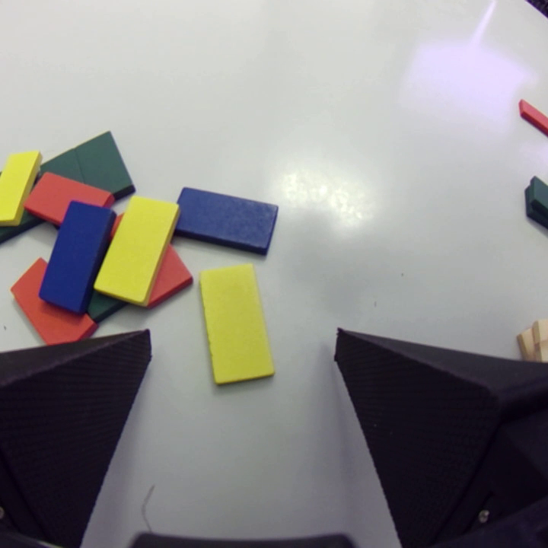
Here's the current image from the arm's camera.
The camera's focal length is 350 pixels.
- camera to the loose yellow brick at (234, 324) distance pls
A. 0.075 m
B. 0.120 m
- B
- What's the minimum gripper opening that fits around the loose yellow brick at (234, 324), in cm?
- 2.1 cm
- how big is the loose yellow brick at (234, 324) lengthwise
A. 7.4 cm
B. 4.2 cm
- B
